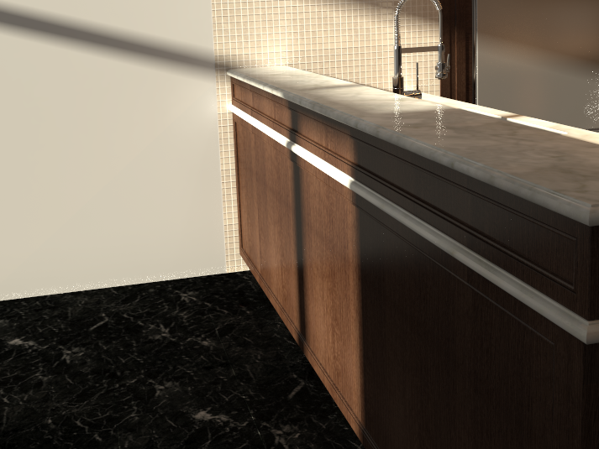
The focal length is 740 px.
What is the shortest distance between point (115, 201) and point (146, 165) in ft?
0.80

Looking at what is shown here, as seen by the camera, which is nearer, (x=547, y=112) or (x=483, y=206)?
(x=483, y=206)

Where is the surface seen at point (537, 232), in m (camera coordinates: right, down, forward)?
(0.40, 0.01, 1.30)

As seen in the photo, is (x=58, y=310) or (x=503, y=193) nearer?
(x=503, y=193)

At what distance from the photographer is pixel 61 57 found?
3499mm

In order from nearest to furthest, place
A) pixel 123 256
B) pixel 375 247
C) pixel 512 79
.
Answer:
1. pixel 375 247
2. pixel 123 256
3. pixel 512 79

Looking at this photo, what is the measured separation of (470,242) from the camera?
151cm

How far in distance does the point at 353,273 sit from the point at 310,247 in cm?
45

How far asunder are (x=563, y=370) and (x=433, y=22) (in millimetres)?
3035

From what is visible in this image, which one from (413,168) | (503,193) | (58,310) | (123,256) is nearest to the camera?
(503,193)

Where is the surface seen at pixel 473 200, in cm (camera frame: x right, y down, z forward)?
(34, -5, 149)

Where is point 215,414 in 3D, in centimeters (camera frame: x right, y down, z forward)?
(-30, 66, 270)

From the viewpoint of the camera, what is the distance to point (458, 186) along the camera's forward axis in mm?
1527

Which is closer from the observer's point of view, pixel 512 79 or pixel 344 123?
pixel 344 123

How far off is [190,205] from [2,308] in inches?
41.4

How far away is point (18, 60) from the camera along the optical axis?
3.45m

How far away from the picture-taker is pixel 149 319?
3487 millimetres

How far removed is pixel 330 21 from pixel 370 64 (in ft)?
1.07

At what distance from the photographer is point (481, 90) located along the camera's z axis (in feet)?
13.7

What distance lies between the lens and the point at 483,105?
4.19 metres

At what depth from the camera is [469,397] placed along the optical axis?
163 cm

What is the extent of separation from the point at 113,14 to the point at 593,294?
2.93m

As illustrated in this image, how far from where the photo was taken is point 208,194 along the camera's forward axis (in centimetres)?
390
